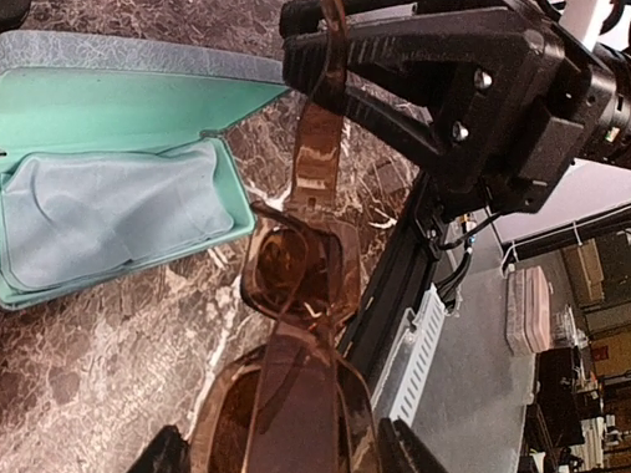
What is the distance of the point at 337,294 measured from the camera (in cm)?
12.2

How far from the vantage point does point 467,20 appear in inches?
4.56

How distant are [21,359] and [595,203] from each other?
820 millimetres

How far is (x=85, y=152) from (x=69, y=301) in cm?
7.2

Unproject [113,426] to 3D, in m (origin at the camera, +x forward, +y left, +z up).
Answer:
(0.174, 0.093, -0.092)

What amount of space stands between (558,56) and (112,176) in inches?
7.80

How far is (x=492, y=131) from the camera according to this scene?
131mm

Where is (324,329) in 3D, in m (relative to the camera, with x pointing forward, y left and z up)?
(0.111, -0.002, -0.024)

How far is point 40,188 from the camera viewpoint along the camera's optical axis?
0.164 meters

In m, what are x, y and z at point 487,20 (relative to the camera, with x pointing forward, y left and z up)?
(0.114, -0.055, 0.066)

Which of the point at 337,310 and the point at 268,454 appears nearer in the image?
the point at 268,454

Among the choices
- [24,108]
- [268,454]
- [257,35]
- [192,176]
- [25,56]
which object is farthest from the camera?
[257,35]

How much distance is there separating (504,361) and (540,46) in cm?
63.1

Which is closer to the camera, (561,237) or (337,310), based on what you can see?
(337,310)

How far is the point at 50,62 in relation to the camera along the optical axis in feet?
0.355

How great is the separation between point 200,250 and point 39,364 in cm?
10.4

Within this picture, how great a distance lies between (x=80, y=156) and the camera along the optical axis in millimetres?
177

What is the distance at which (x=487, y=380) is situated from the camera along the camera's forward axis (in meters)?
0.552

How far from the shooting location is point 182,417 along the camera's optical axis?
0.669 ft

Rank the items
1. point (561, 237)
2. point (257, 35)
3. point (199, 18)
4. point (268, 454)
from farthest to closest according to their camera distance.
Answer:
point (561, 237)
point (257, 35)
point (199, 18)
point (268, 454)

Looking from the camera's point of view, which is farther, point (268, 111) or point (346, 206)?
point (346, 206)

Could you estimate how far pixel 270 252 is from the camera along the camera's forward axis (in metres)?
0.136

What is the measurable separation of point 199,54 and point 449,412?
0.432m
